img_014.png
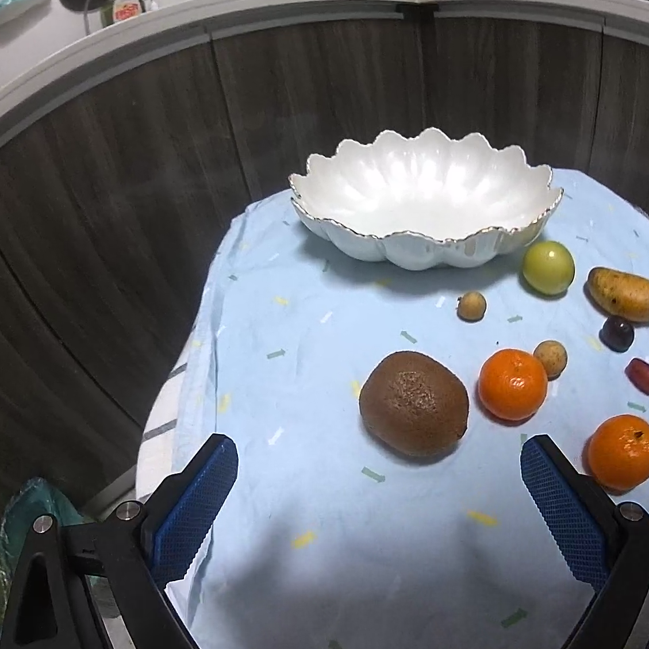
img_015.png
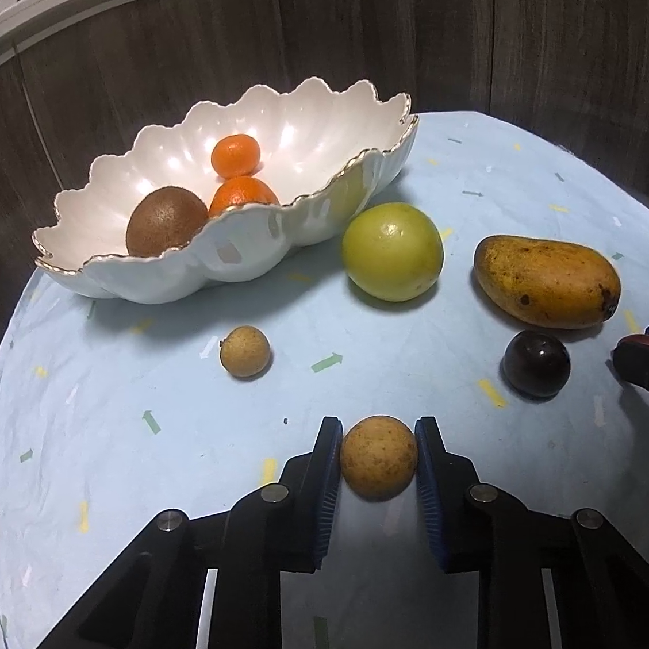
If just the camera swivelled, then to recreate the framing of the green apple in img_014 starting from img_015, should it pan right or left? left
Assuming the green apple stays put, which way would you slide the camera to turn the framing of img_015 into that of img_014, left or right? left
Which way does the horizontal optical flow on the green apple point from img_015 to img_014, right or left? right
